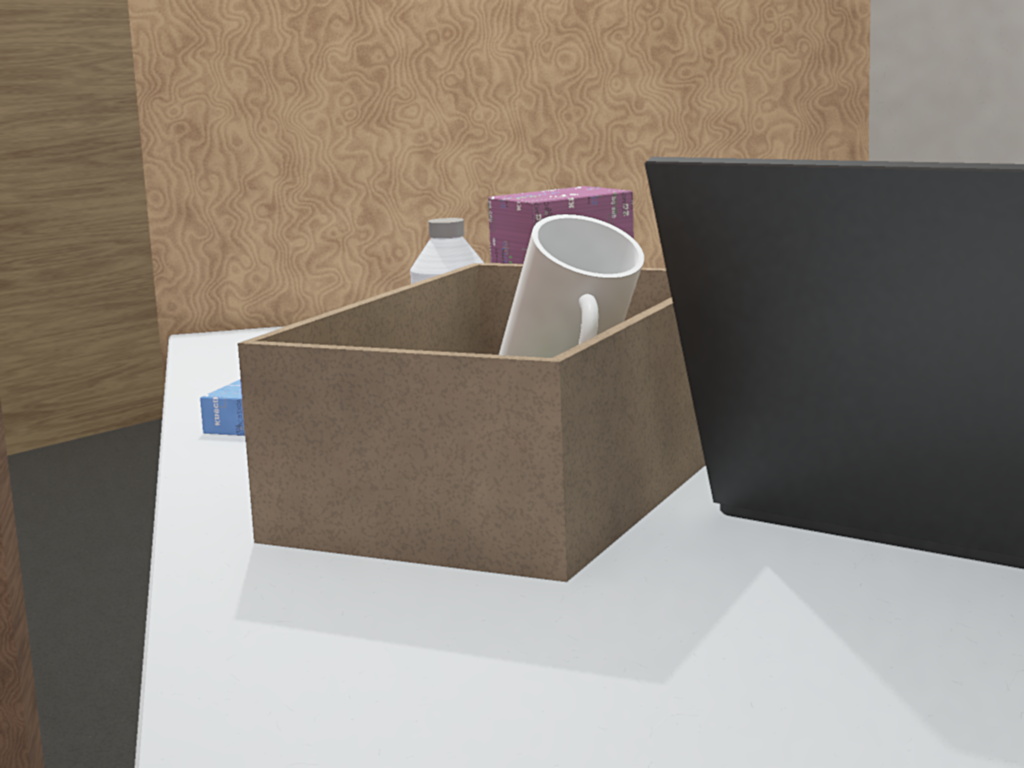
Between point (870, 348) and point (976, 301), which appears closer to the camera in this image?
point (976, 301)

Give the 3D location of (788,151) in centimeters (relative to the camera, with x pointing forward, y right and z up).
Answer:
(165.6, 29.8, 25.0)

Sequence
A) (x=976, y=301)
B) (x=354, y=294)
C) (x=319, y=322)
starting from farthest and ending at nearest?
(x=354, y=294)
(x=319, y=322)
(x=976, y=301)

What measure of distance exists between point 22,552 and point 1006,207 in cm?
339.5

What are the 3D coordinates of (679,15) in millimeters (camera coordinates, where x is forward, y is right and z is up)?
(1601, 174, 384)

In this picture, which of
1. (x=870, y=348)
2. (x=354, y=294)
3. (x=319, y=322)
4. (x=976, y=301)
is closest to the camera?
(x=976, y=301)

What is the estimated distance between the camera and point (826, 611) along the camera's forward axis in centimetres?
76.2

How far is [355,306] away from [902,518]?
0.362m

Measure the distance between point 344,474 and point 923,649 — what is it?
330 millimetres

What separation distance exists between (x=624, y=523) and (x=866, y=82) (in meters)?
0.924

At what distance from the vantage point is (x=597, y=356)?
0.836m

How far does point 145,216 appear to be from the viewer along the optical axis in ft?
16.072

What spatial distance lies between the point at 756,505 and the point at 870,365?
0.134m

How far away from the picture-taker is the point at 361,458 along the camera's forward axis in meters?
0.855

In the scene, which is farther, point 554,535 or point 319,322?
point 319,322

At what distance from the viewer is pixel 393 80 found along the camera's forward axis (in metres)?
1.556

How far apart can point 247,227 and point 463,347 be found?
51.8 centimetres

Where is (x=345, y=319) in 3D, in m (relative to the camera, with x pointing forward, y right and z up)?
(0.966, -0.105, 0.041)

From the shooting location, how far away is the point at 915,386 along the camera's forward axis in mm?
789

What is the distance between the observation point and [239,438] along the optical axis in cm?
114.0

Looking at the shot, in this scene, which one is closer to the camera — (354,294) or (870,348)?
(870,348)

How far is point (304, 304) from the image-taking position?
1.587 m

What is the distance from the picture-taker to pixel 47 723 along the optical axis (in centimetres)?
279.6
